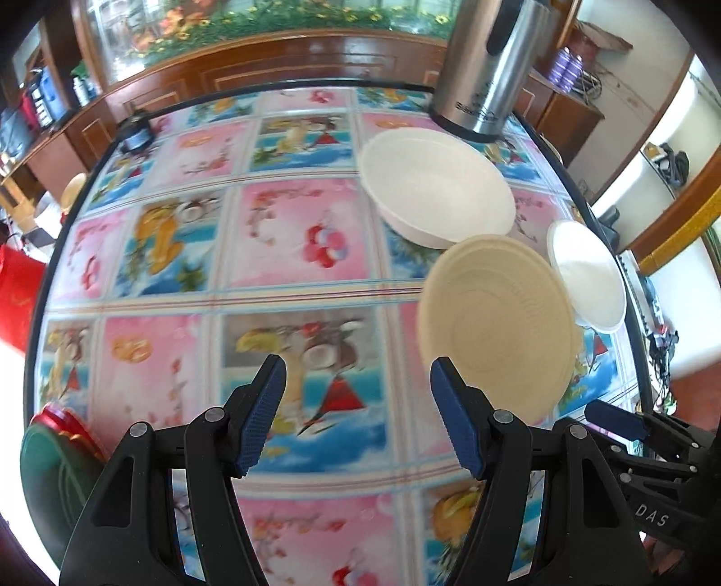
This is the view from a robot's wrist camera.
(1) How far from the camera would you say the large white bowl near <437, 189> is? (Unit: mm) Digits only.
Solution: 277
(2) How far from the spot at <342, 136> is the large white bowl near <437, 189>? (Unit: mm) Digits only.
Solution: 146
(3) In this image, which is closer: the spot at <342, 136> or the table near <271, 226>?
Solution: table near <271, 226>
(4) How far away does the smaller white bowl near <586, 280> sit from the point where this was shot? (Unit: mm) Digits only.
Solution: 250
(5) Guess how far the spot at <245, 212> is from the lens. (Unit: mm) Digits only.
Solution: 255
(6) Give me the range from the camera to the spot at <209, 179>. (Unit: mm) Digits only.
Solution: 273
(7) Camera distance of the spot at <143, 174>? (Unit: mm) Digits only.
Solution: 279
